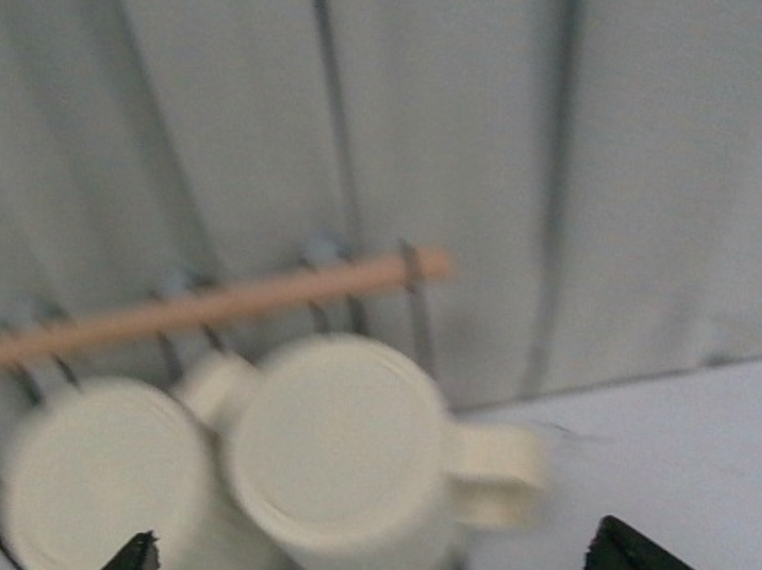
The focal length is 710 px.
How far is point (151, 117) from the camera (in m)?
0.268
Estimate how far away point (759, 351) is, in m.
0.413
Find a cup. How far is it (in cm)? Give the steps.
Pixel: (349, 462)
Opposite edges: (290, 554), (407, 360)
Span in pixels = √((407 − 290)² + (554 − 360)²) = 227 px
Actual span ≈ 7.5 cm
Distance = focal length × actual span / span in pixels = 710 × 7.5 / 227 = 23.5 cm
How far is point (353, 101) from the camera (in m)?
0.265
